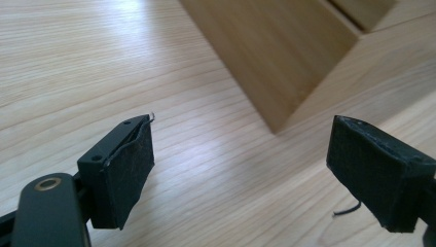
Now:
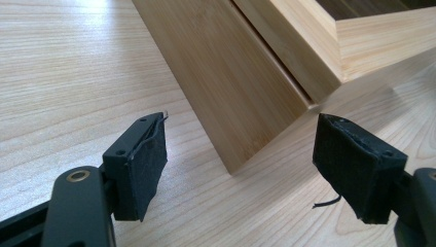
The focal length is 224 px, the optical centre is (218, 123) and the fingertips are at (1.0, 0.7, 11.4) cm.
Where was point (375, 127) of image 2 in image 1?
[417, 94]
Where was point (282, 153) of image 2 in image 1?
[323, 116]
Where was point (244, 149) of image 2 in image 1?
[288, 103]
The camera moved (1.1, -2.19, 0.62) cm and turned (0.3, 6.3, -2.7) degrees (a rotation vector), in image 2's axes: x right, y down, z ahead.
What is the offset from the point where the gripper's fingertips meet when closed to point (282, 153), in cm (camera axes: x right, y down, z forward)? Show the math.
Same point in image 1: (323, 116)
Lens distortion: small
Corrected for the turn = (323, 116) rotated by (-0.3, -6.3, 2.7) degrees = (294, 122)
Parallax in y = 122 - 153 = -31 px
Pixels from centre = 122 - 123 = -1 px
Depth = (focal length * move down - pixels from centre * move ahead) / parallax = (224 * (-2.19) - (-1) * 0.62) / (-31) = (-490.56 - (-0.62)) / (-31) = -489.94 / (-31) = 15.8 cm
Right of the camera = (x - centre x) * depth / focal length = (282 - 218) * 15.8 / 224 = 4.5 cm
Down from the camera = (y - centre y) * depth / focal length = (153 - 123) * 15.8 / 224 = 2.1 cm
Offset = (right, down, depth) - fingertips = (4.5, 2.1, 15.8) - (1.0, 0.7, 11.4) = (3.5, 1.4, 4.4) cm
Between the fingers? no
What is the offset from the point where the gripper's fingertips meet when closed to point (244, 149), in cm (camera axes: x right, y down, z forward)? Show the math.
Same point in image 1: (288, 103)
Lens distortion: small
Corrected for the turn = (288, 103) rotated by (-0.3, -6.3, 2.7) degrees = (263, 107)
Parallax in y = 107 - 149 = -42 px
Pixels from centre = 107 - 123 = -16 px
Depth = (focal length * move down - pixels from centre * move ahead) / parallax = (224 * (-2.19) - (-16) * 0.62) / (-42) = (-490.56 - (-9.92)) / (-42) = -480.64 / (-42) = 11.4 cm
Right of the camera = (x - centre x) * depth / focal length = (244 - 218) * 11.4 / 224 = 1.3 cm
Down from the camera = (y - centre y) * depth / focal length = (149 - 123) * 11.4 / 224 = 1.3 cm
Offset = (right, down, depth) - fingertips = (1.3, 1.3, 11.4) - (1.0, 0.7, 11.4) = (0.3, 0.6, 0.0) cm
Between the fingers? yes
